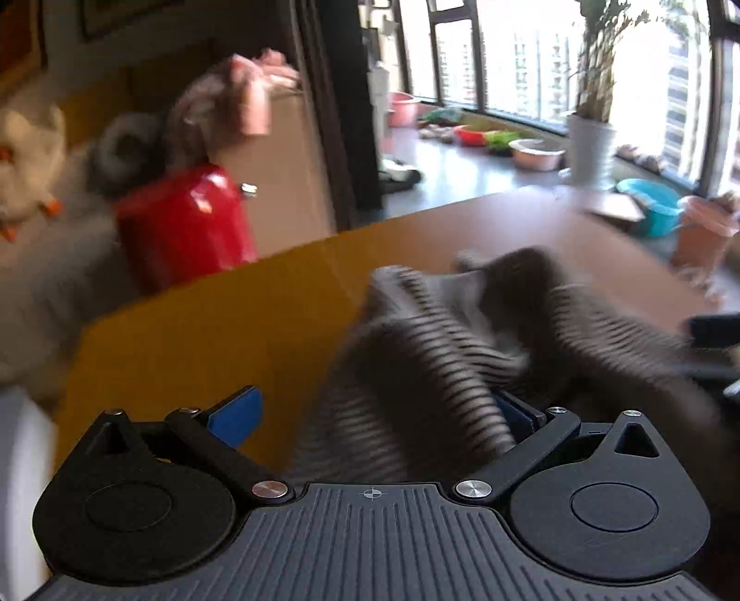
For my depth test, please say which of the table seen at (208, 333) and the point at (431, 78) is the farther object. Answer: It would be the point at (431, 78).
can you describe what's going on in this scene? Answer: a gripper is reaching over a wooden table with a crumpled, striped grey cloth on it. a shiny red object sits past the table on the left, near a sofa with a plush toy. in the back there's a bright area by big windows with a tall potted plant and some colourful basins.
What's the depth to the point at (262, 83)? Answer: I'd estimate 62.0cm.
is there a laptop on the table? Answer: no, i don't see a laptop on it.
